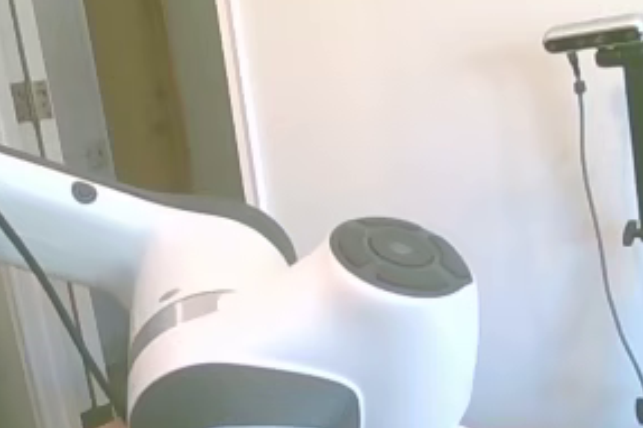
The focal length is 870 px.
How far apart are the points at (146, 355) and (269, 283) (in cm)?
6.8
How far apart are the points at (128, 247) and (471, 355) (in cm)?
19.6
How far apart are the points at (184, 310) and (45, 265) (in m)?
0.099
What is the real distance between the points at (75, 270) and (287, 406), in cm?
16.1
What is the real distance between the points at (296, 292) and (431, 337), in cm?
6.5
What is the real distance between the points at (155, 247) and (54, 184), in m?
0.063
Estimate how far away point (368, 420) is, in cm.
42.4
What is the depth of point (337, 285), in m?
0.397
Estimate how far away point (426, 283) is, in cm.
39.6
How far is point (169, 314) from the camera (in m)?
0.429
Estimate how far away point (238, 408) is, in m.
0.392
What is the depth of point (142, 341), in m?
0.432
